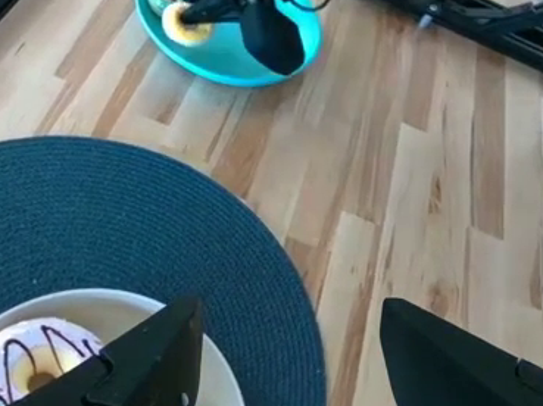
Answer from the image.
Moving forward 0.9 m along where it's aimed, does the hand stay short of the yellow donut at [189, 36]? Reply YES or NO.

NO

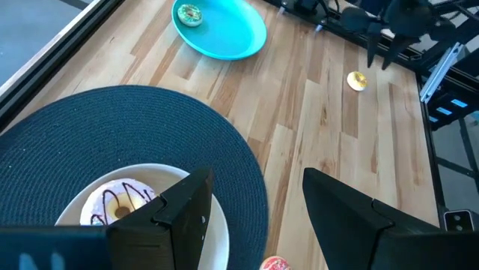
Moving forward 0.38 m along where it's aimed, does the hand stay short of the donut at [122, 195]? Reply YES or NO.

NO

